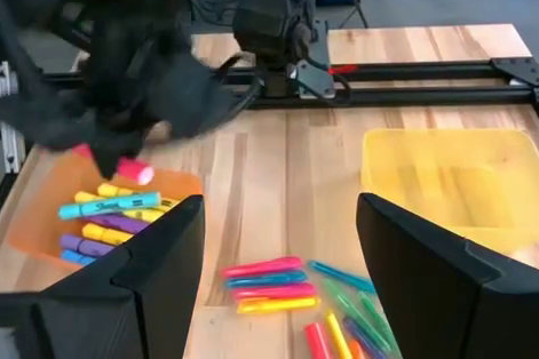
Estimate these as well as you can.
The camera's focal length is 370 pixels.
With the camera held level facing south, which way from centre lies the orange bin at <38, 231>, west or east?
east
Suppose the yellow bin at <465, 175> gets bumped rightward in the photo. Does that move it toward the centre?
no
A puck slides from the yellow bin at <465, 175> horizontally toward the right border of the image. Will it go over the image's central vertical line?
no
